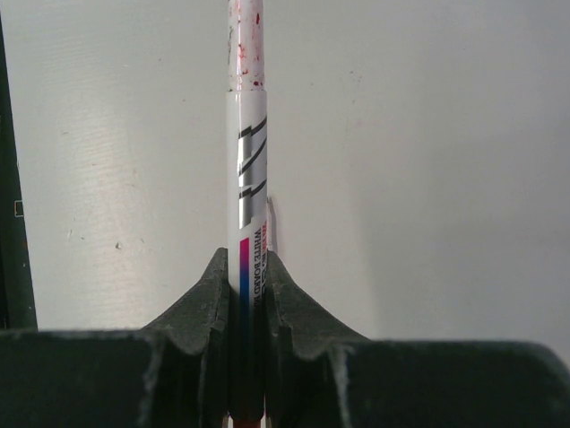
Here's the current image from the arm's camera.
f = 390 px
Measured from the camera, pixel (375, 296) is 10.8 in away.
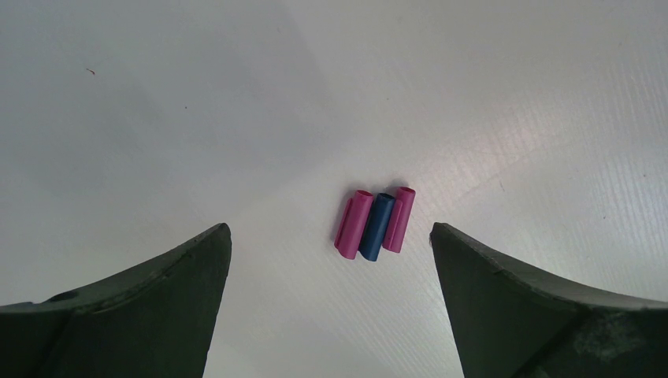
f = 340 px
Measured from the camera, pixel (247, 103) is 7.0 in away.
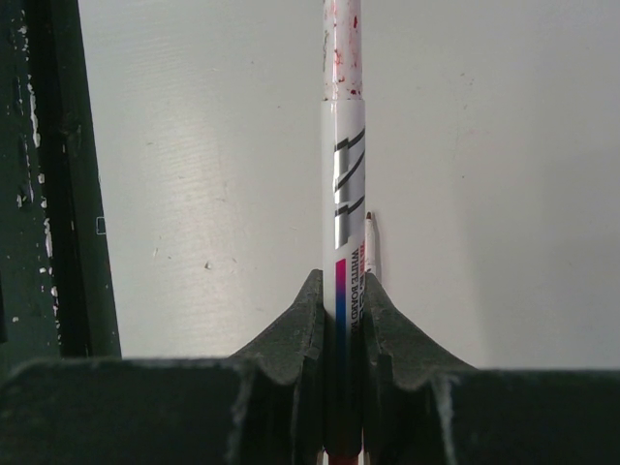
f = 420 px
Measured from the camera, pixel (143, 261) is 11.7 in away.
